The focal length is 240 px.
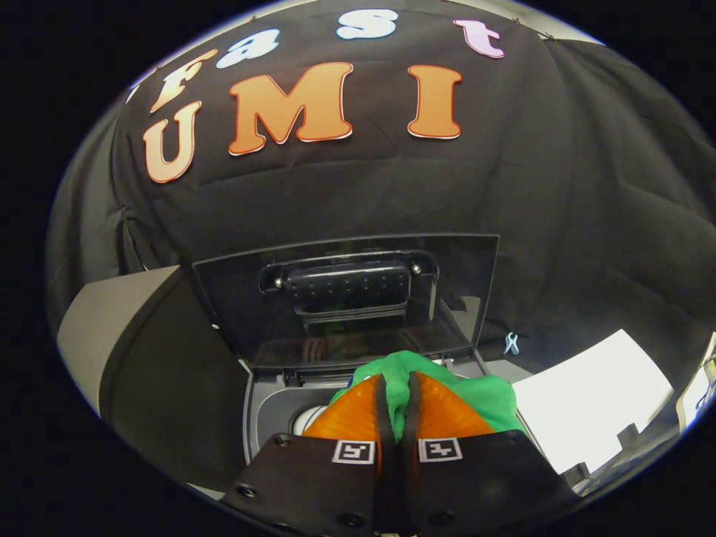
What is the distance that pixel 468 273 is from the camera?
27.4cm

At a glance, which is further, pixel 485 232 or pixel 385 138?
pixel 485 232

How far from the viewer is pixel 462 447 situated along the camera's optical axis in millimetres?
53

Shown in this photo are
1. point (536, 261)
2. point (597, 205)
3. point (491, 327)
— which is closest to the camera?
point (597, 205)

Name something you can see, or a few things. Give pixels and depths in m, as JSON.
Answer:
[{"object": "grey top-loading washing machine", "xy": [272, 406], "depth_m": 0.295}]

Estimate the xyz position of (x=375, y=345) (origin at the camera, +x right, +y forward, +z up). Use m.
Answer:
(0.022, 0.321, -0.122)

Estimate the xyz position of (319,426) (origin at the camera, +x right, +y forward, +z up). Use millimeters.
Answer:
(-19, 81, -74)

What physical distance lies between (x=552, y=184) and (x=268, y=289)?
95.5 centimetres

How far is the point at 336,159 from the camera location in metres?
0.655

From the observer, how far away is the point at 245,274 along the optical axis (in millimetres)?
263

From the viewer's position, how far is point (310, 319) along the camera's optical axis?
29.5 cm

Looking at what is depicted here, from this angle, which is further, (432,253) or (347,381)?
(347,381)

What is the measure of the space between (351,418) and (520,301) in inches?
42.63

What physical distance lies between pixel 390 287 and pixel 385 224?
0.525m

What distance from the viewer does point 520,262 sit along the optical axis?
0.808 metres

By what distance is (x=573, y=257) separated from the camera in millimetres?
668

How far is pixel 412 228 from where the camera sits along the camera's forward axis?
76.9cm

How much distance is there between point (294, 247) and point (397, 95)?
0.653 metres
